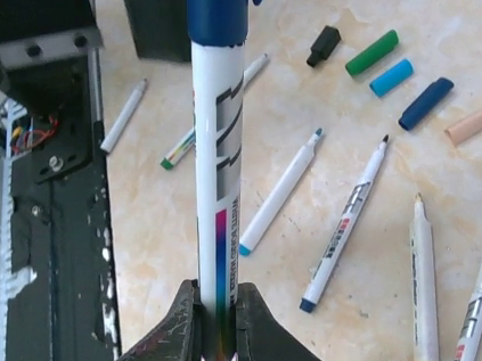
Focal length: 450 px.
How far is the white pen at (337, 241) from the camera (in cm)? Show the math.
Physical size ≈ 13.5 cm
Edges: (305, 311), (387, 135)
Size in the image = √((387 − 305)² + (311 − 135)²) = 194 px
Distance = focal length × physical size ÷ size in the image = 450 × 13.5 ÷ 194 = 31.3 cm
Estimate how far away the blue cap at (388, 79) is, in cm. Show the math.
Physical size ≈ 3.2 cm
Edges: (373, 91), (410, 63)
Size in the image = √((410 − 373)² + (91 − 63)²) = 46 px
Distance = focal length × physical size ÷ size in the image = 450 × 3.2 ÷ 46 = 31.3 cm
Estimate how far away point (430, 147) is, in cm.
30.1
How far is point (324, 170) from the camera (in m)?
0.33
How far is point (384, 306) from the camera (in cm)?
28.1
